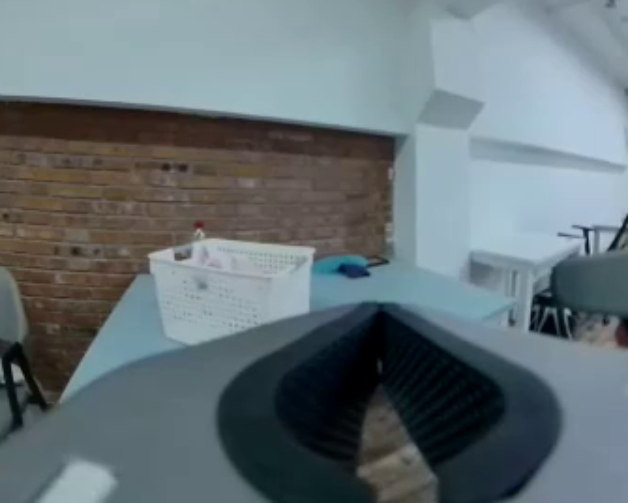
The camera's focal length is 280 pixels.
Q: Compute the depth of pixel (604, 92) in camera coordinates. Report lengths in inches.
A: 91in from the camera.
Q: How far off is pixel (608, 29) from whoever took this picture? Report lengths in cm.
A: About 154cm.
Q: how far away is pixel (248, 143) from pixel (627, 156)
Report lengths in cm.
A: Around 581cm.
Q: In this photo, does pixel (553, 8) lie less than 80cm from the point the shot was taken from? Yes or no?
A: No.
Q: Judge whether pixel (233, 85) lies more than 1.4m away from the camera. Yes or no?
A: No.
